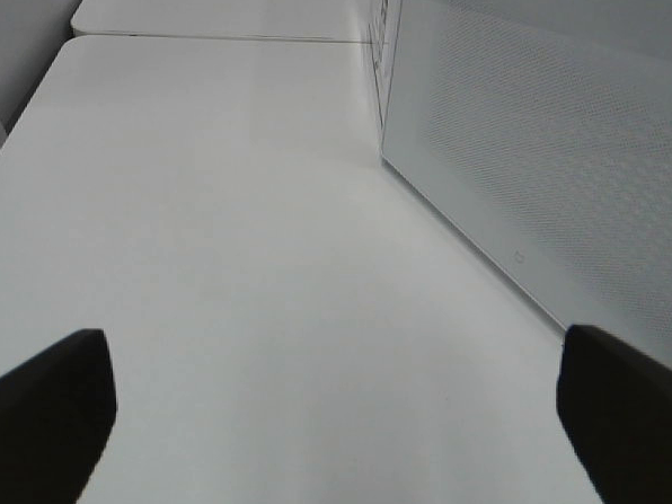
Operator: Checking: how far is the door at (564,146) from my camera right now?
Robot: approximately 33.7 centimeters
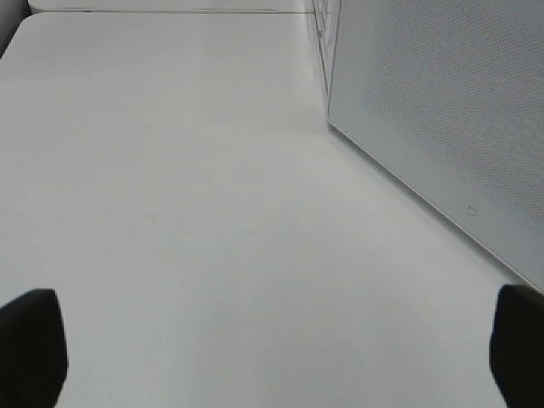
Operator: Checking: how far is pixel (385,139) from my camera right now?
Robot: approximately 46.7 centimeters
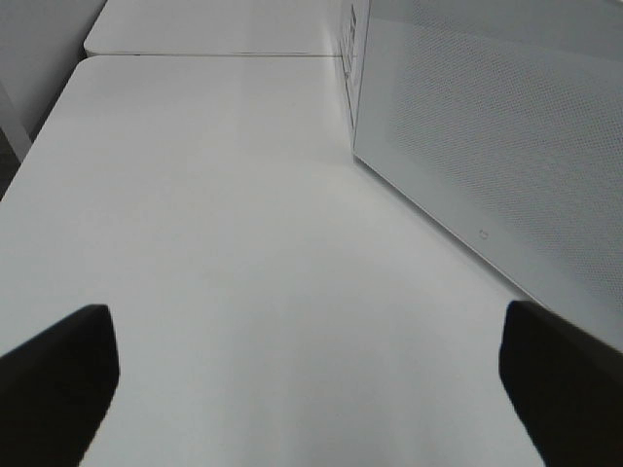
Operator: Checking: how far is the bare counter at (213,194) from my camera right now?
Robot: approximately 49.9 centimeters
